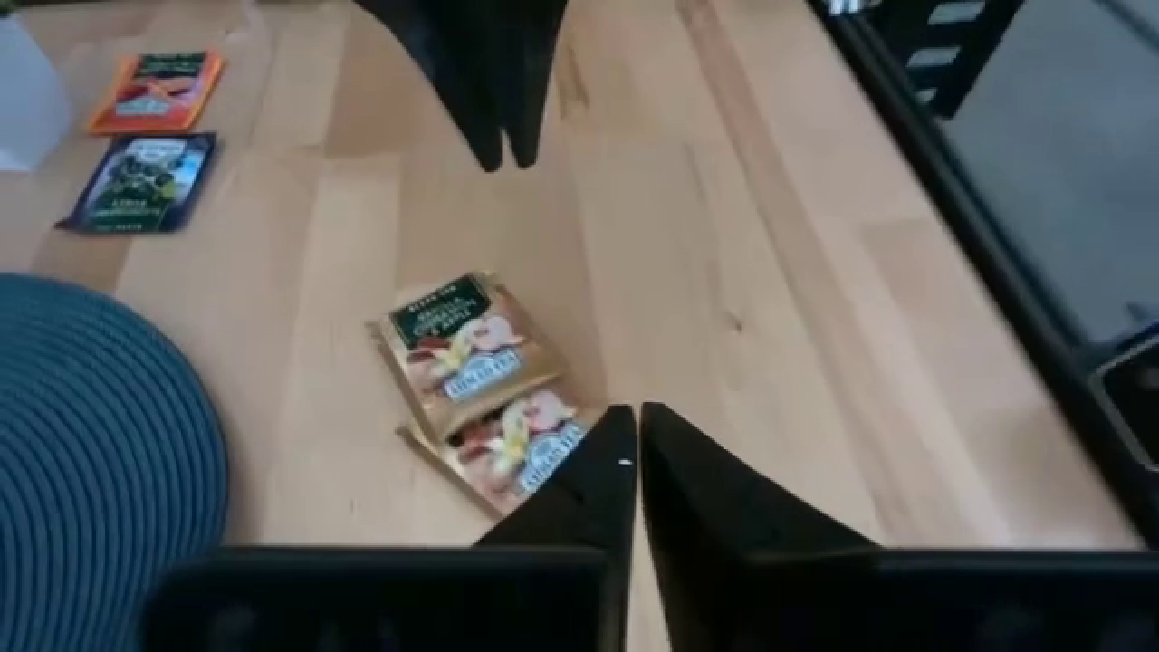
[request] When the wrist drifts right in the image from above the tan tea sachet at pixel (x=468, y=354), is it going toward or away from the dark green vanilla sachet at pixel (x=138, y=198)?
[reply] away from
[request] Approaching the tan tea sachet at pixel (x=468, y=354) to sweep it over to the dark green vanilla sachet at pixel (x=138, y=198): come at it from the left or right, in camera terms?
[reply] right
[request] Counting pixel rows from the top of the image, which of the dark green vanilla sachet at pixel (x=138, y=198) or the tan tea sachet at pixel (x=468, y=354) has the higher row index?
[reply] the tan tea sachet
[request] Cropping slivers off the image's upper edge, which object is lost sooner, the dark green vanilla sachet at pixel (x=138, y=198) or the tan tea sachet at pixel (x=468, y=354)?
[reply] the dark green vanilla sachet
